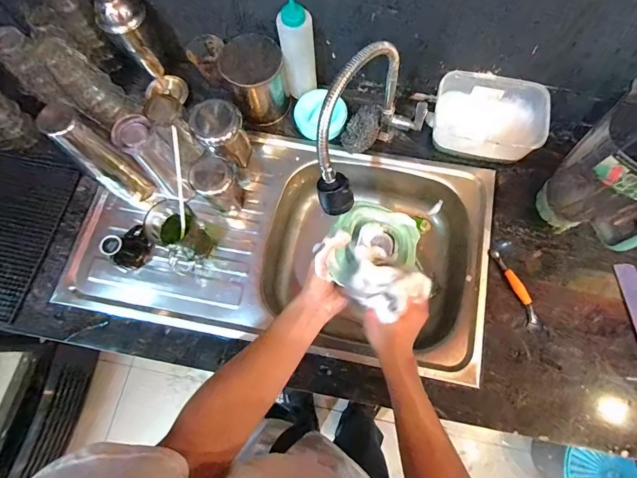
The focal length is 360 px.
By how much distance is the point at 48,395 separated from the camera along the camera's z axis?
4.023 ft

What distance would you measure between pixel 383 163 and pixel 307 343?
0.383m

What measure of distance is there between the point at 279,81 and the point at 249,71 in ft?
0.203

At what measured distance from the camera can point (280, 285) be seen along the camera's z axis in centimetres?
73.7

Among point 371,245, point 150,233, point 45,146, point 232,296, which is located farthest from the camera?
point 45,146

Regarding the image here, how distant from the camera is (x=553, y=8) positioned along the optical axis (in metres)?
0.514

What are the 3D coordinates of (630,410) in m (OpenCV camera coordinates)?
(0.503, 0.275, 0.550)

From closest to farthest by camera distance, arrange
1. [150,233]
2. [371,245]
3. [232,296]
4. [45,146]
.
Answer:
[371,245]
[150,233]
[232,296]
[45,146]

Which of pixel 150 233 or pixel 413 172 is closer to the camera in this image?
pixel 150 233

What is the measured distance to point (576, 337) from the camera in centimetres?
59.2

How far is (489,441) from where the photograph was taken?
1316mm

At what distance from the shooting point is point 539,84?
0.630m

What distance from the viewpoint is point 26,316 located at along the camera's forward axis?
2.181 ft

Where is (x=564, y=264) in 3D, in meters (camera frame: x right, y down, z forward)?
(0.455, 0.048, 0.638)

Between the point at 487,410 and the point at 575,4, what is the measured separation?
2.063 ft

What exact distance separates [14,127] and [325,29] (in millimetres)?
586

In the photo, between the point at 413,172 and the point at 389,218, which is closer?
the point at 389,218

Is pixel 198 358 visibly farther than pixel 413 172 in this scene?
No

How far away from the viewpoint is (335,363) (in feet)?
1.995

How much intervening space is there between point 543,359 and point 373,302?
0.349 m

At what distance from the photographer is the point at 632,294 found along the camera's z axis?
0.605 metres

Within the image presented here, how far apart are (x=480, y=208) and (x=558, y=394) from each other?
1.112 feet

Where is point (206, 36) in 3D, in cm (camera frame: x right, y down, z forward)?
(-22.0, -40.3, 74.2)
